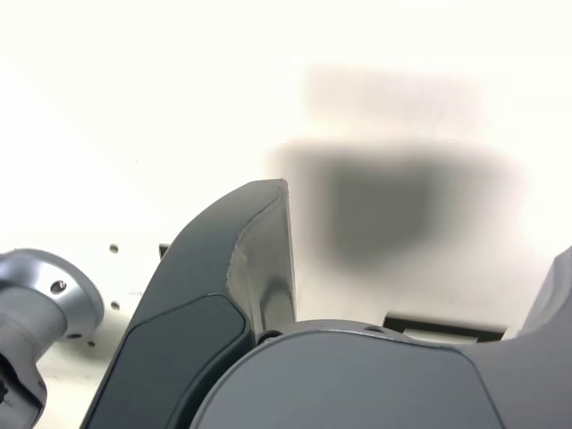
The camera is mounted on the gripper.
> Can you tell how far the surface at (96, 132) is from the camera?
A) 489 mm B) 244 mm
B)
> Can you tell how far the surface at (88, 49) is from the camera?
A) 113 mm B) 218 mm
B)
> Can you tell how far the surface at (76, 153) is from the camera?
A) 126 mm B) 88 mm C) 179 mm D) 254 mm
D)
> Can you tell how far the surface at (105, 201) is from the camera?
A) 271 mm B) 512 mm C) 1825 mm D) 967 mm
A)
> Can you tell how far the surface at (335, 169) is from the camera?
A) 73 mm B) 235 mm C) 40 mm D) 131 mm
B)
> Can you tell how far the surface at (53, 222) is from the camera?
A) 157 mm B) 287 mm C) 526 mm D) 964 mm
B)
